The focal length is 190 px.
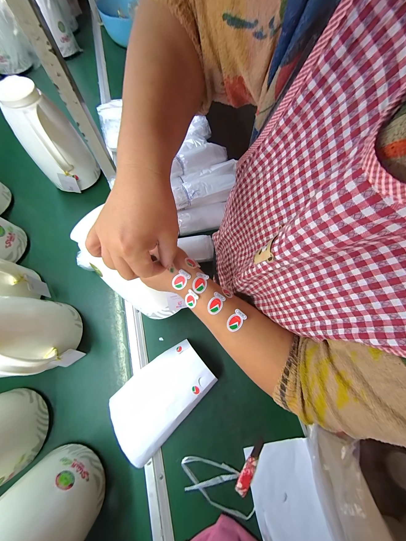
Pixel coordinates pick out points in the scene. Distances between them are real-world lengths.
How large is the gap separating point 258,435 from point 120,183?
0.576m

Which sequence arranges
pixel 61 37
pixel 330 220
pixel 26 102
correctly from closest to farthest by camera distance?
1. pixel 330 220
2. pixel 26 102
3. pixel 61 37

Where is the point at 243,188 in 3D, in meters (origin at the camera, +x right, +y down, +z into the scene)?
(0.058, -0.116, 0.262)

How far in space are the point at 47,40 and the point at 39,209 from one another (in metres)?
0.496

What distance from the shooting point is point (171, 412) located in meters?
0.406

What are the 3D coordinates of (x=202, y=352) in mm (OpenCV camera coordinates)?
(0, 219, 495)

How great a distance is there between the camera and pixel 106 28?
97.2 centimetres

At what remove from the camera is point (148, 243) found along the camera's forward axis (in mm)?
178

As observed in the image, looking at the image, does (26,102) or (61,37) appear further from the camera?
(61,37)

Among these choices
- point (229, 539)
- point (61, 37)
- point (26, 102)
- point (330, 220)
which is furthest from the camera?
point (61, 37)

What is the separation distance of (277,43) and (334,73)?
6.0 cm

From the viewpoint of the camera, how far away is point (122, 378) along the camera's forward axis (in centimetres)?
46.5

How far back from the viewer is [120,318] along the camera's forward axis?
51.6 centimetres

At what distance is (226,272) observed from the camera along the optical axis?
1.243ft

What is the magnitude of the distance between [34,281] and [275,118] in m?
0.626

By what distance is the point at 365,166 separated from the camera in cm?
10.9

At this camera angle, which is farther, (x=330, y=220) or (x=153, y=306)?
(x=153, y=306)

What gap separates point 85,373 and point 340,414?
0.537 metres

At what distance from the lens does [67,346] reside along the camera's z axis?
1.408 feet

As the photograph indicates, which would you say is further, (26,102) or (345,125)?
(26,102)

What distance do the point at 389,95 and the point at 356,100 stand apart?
0.020 metres

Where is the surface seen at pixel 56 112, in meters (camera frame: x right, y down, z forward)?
(-0.409, -0.443, 0.518)

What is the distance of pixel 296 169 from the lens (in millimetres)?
188
